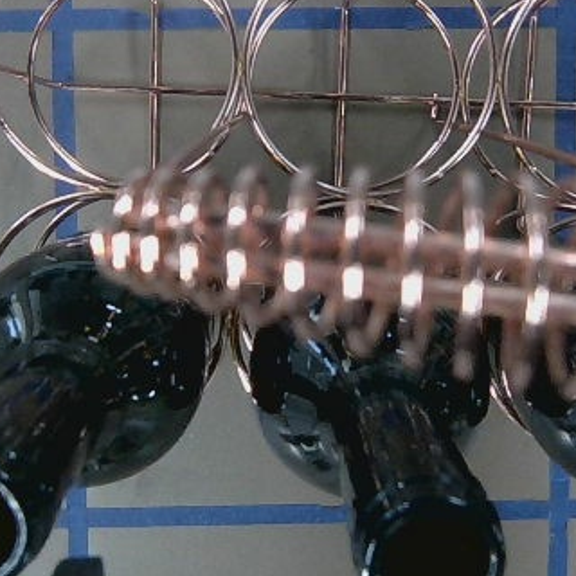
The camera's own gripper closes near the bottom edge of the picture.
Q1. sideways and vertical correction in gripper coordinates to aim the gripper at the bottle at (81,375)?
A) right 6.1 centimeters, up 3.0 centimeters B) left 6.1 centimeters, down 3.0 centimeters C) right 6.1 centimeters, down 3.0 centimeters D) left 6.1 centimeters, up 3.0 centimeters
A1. D)

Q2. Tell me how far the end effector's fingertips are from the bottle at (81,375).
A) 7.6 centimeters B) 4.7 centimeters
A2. A)

